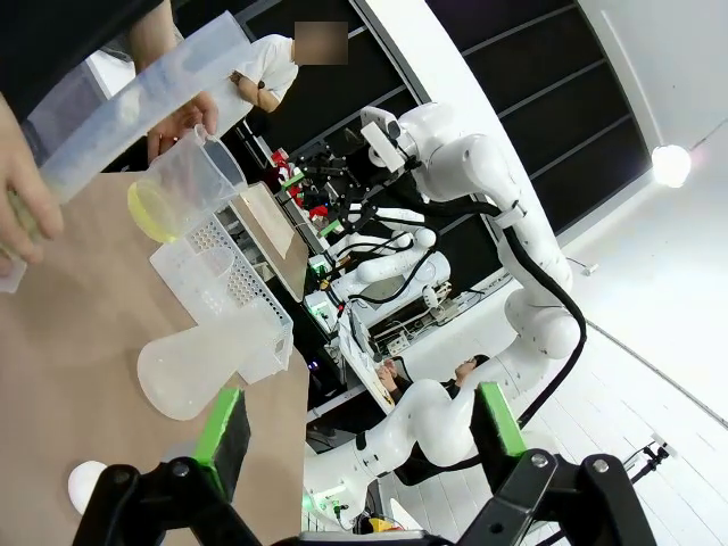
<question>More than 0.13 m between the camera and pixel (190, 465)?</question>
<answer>no</answer>
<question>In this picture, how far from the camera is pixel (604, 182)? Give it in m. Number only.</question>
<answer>4.65</answer>
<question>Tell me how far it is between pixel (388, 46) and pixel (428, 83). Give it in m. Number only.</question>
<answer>0.58</answer>
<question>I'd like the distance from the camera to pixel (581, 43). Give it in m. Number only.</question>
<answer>4.11</answer>
